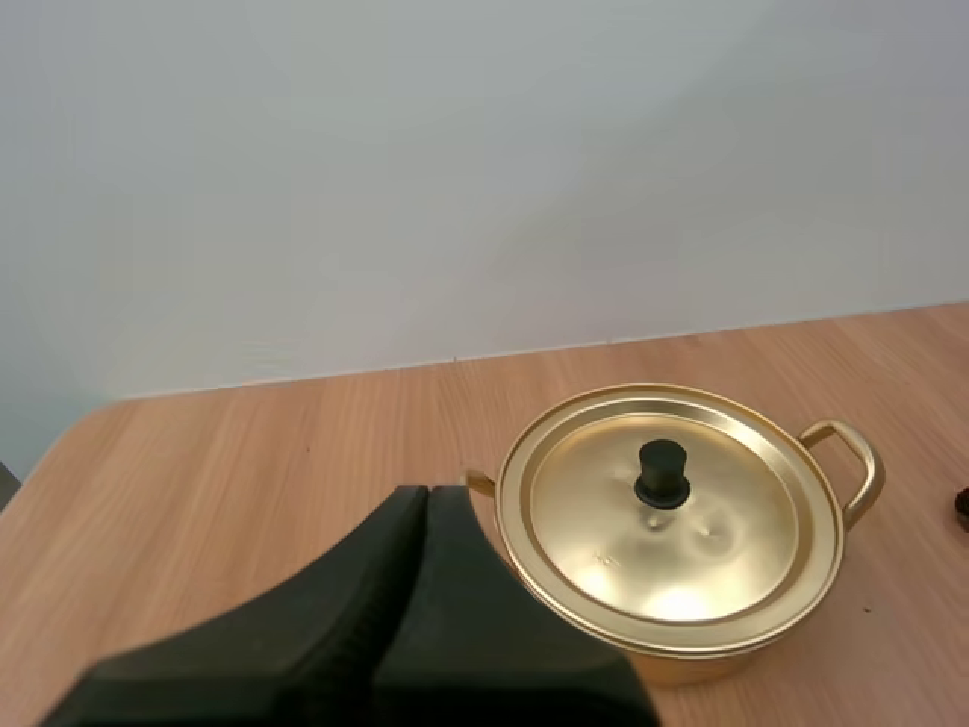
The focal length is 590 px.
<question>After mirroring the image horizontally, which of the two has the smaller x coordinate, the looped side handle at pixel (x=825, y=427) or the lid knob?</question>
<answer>the looped side handle</answer>
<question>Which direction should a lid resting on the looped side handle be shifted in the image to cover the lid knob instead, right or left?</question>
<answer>left</answer>
